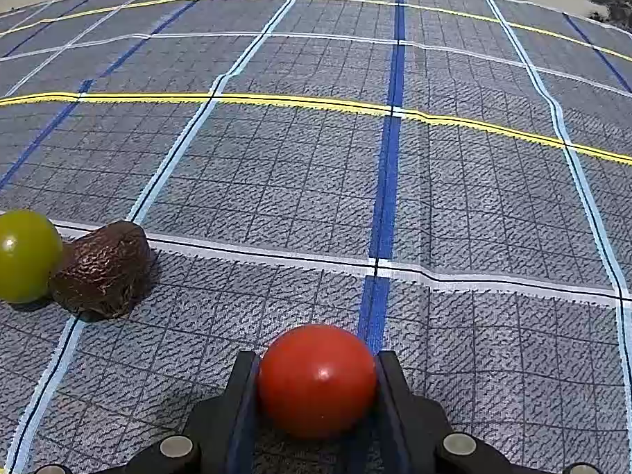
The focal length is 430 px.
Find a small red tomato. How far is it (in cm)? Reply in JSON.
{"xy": [316, 381], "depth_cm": 10.0}
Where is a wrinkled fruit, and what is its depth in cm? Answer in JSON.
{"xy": [100, 277], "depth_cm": 12.6}
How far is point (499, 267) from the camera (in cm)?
15.3
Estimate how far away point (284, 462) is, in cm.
11.1
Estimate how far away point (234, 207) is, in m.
0.177
